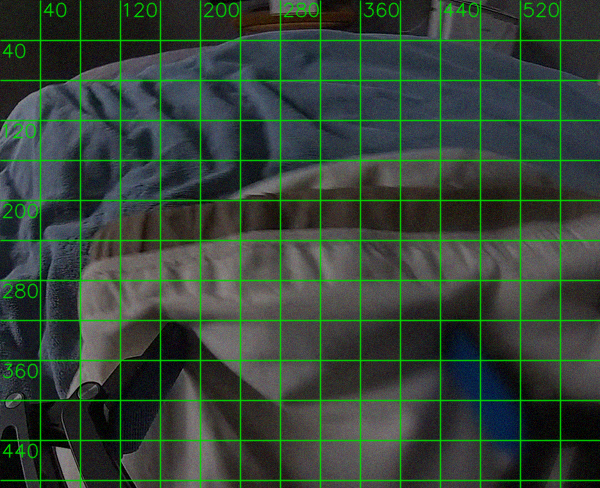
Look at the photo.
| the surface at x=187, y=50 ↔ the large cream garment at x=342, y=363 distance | 75.8 centimeters |
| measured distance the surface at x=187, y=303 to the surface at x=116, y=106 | 42.7 centimeters |
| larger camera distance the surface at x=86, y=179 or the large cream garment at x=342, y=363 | the surface at x=86, y=179 |
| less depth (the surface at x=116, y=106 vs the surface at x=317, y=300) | the surface at x=317, y=300 |
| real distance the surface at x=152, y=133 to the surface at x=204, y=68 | 15.6 centimeters |
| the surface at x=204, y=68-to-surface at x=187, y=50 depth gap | 19.6 centimeters |
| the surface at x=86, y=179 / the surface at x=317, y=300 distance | 32.9 centimeters |
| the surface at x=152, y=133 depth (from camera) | 32.2 centimeters |
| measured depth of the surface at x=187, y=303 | 9.7 centimeters |
